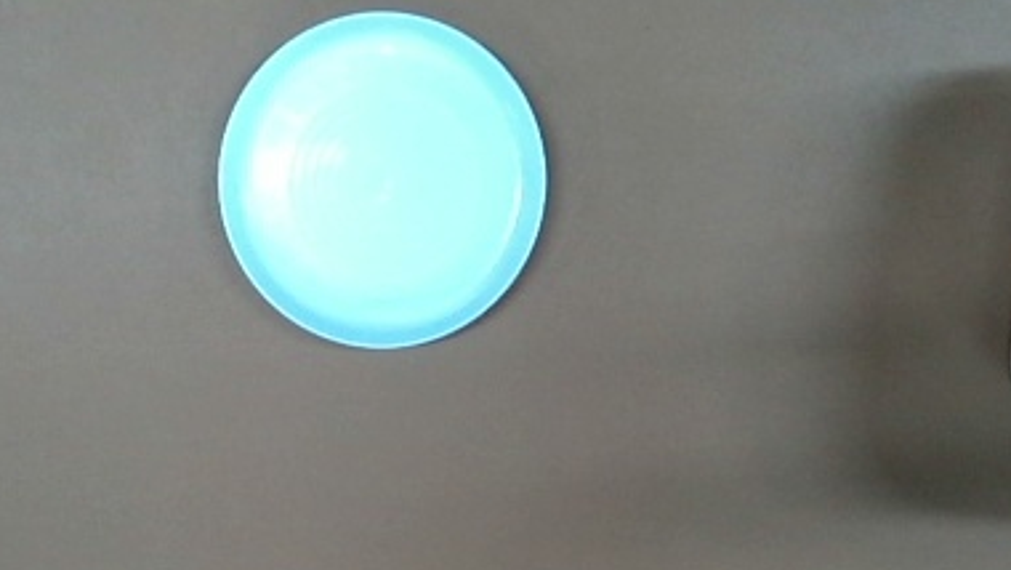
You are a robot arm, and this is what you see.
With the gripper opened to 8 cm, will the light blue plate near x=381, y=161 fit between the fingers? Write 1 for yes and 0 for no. 0
